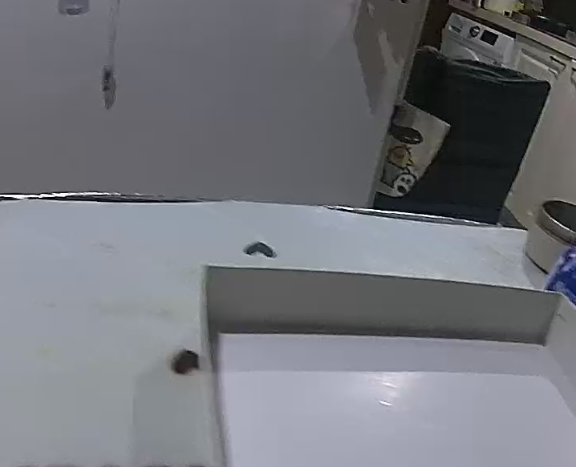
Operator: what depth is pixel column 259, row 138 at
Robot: 48.6 inches
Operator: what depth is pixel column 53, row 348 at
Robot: 15.3 inches
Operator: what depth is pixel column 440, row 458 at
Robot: 14.1 inches
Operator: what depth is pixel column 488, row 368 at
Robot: 17.8 inches
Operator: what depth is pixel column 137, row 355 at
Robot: 15.7 inches
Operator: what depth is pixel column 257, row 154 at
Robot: 49.3 inches
